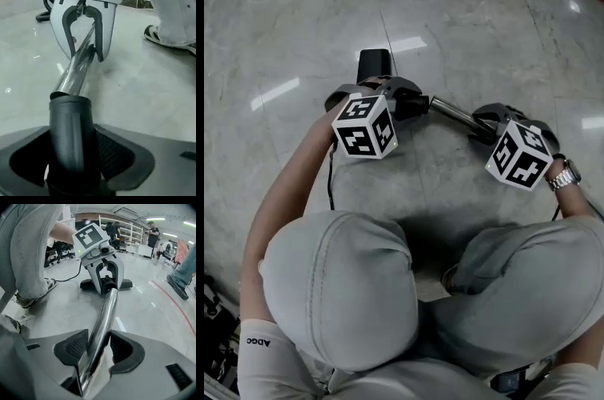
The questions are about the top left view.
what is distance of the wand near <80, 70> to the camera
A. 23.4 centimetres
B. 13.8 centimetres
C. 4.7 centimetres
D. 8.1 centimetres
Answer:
B.
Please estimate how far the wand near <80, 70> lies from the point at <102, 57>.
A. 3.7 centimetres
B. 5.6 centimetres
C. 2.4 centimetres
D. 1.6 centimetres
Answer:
B.
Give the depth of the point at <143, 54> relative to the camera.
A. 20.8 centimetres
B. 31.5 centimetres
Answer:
B.
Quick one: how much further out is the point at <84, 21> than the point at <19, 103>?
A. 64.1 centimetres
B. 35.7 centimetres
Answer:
B.
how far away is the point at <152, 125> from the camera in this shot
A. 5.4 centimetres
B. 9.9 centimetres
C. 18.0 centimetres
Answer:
C.
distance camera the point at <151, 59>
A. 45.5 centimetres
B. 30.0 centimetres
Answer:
B.
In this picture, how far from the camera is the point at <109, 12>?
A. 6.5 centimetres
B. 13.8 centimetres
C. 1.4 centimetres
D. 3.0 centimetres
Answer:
B.
